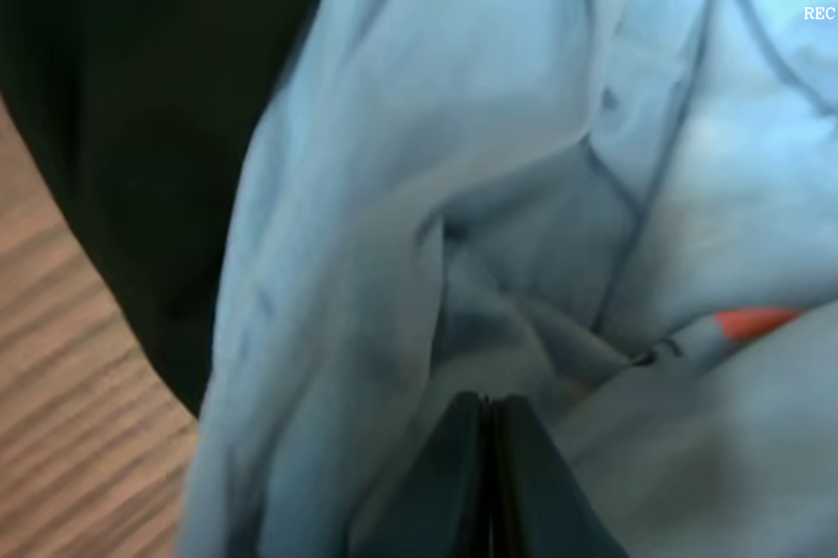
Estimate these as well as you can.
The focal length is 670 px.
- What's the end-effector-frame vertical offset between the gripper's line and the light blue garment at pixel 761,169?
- 0.005 m up.
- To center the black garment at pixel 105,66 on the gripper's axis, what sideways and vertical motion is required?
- 0.079 m left / 0.037 m up.
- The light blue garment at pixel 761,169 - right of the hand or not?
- Yep.
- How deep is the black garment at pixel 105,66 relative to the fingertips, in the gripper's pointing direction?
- Approximately 0.061 m.
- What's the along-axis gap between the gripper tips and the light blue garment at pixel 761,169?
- Approximately 0.084 m.
